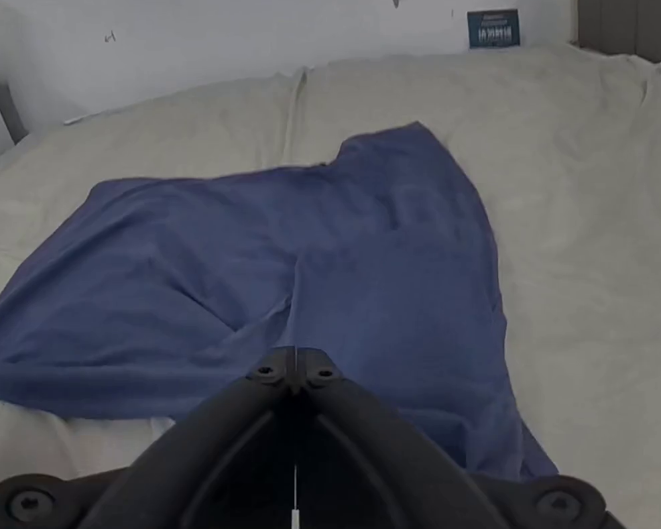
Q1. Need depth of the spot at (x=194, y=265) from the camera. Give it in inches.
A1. 16.1 in.

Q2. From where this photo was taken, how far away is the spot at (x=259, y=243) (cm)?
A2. 42.3 cm.

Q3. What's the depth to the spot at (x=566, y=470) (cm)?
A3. 21.4 cm.

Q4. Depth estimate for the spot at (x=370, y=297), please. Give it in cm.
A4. 33.5 cm.

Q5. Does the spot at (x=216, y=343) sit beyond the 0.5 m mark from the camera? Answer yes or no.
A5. No.

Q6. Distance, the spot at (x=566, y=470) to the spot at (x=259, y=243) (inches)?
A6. 14.3 in.

